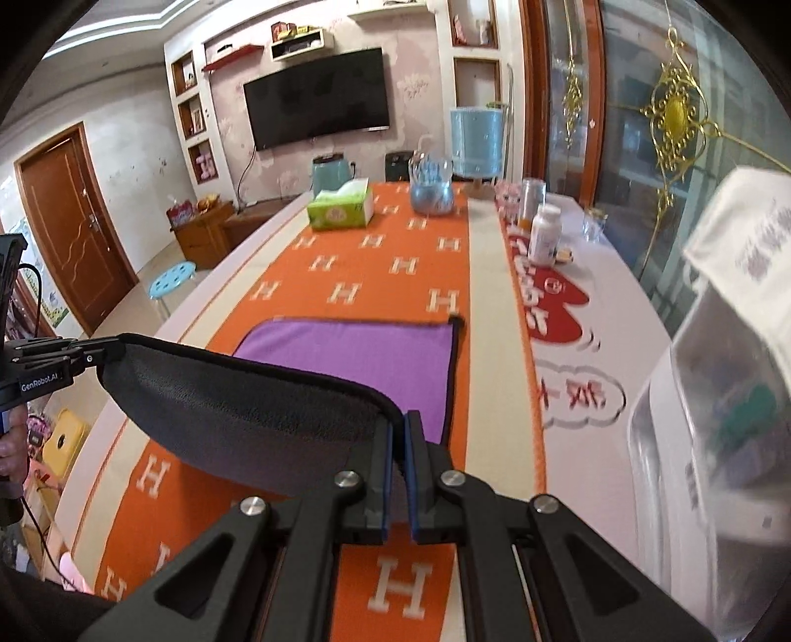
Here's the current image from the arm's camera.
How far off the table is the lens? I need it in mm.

approximately 263 mm

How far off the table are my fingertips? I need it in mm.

approximately 147 mm

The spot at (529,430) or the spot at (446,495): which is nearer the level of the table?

the spot at (529,430)

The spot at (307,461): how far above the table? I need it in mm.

approximately 123 mm

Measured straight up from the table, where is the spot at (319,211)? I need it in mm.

approximately 48 mm

